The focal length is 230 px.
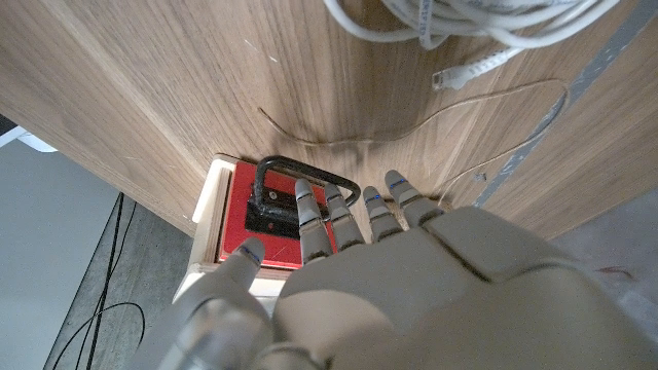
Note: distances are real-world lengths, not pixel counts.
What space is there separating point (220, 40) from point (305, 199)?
4.35 inches

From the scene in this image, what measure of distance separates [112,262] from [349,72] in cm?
126.8

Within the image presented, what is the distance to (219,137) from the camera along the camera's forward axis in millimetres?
216

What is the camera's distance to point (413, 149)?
24.5 cm

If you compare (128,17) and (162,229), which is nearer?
(128,17)

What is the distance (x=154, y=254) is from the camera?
98.9cm

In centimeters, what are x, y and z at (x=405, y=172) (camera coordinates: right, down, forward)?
(9.9, -2.1, 27.8)

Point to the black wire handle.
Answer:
(283, 169)

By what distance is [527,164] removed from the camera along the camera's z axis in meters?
0.281

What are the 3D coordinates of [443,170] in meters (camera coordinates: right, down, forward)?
(0.146, -0.024, 0.279)

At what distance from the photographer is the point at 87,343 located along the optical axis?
0.846m

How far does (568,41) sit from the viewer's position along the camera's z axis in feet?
0.533

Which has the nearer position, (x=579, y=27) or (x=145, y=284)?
(x=579, y=27)

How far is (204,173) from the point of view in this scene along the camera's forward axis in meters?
0.257

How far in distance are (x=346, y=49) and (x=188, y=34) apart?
102 mm

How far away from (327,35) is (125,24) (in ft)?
0.403

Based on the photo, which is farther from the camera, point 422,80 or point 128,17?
point 422,80

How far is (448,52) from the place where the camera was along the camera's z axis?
164 millimetres
